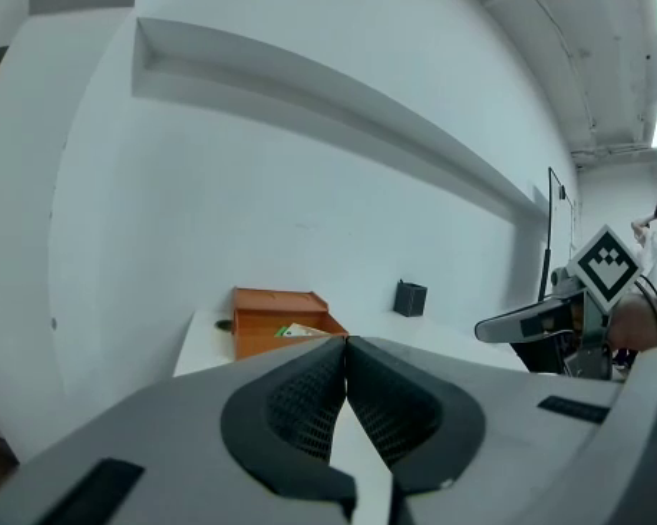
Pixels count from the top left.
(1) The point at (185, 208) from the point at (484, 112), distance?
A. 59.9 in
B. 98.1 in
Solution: A. 59.9 in
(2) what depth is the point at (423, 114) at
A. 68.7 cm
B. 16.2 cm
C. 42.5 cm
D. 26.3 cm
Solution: A. 68.7 cm
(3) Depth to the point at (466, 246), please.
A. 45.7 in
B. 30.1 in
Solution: A. 45.7 in
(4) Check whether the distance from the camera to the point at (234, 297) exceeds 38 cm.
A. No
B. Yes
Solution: B. Yes
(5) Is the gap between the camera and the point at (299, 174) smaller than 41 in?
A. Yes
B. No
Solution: A. Yes
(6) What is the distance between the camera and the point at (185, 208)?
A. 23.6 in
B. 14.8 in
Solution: A. 23.6 in
